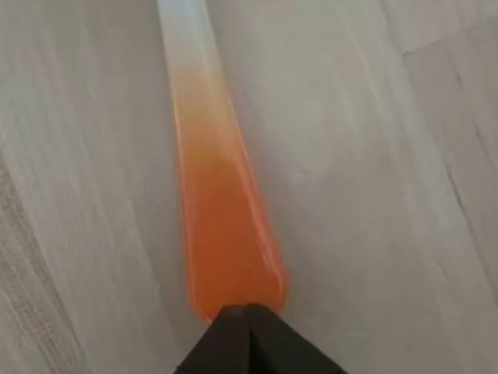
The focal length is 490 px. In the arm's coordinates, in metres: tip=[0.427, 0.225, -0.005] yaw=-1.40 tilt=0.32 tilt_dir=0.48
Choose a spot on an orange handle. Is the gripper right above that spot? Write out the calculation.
Orange handle: at (234, 287)
Where the gripper would land: (245, 332)
Offset right in the image ≈ -0.002 m
Offset up in the image ≈ 0.012 m
Image right, in the arm's axes = (cos(yaw), sin(yaw)) = (cos(-1.40), sin(-1.40)) = (0.170, -0.985)
Image up, in the arm's axes = (-sin(yaw), cos(yaw)) = (0.985, 0.170)
Move = offset right × image right + offset up × image up = -0.002 × (0.170, -0.985) + 0.012 × (0.985, 0.170) = (0.011, 0.004) m
Goal = tip + move = (0.427, 0.225) + (0.011, 0.004) = (0.438, 0.229) m
Length of the move = √(0.011² + 0.004²) = 0.012 m
Lined up (within 0.02 m)? 0.012 < 0.02, so yes
